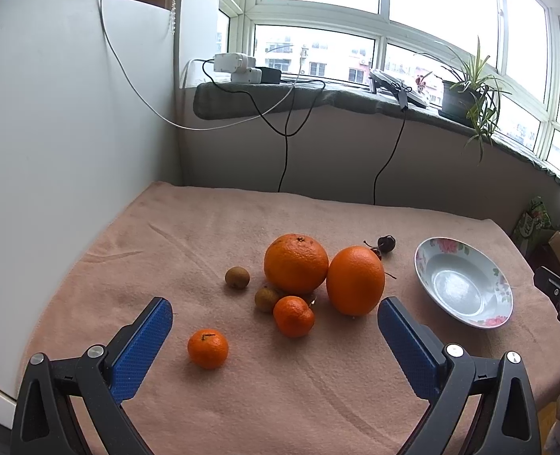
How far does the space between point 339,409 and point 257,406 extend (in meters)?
0.071

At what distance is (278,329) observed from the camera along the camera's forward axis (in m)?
0.236

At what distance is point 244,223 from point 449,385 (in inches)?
13.88

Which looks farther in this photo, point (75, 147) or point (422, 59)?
point (422, 59)

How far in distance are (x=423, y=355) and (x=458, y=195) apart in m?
0.709

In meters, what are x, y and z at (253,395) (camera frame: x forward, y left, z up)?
(0.175, 0.023, -0.145)

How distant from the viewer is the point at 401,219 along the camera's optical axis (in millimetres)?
426

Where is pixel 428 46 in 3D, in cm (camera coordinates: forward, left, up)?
(87.4, -81.6, 98.4)

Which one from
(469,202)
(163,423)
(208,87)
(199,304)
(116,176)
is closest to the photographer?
(163,423)

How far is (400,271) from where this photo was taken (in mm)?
316

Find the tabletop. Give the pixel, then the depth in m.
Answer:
(319, 401), 0.173 m

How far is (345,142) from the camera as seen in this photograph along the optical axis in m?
0.527

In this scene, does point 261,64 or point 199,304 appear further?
point 261,64

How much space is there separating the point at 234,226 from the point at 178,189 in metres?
0.173

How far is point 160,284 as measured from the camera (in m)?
0.264

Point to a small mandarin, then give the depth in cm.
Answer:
(294, 316), 21.3 cm

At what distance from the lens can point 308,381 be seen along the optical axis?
189mm

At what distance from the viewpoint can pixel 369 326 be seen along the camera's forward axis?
241 millimetres

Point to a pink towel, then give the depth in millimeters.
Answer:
(208,226), 367 millimeters

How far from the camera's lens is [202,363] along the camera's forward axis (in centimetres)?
18.3
